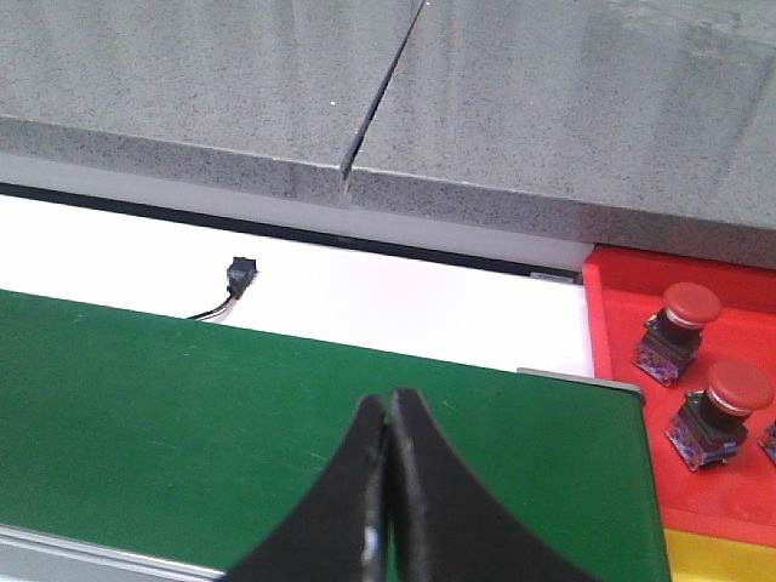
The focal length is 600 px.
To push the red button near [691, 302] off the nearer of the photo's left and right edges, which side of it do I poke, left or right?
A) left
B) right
A

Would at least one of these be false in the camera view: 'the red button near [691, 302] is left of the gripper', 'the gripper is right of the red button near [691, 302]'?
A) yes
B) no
A

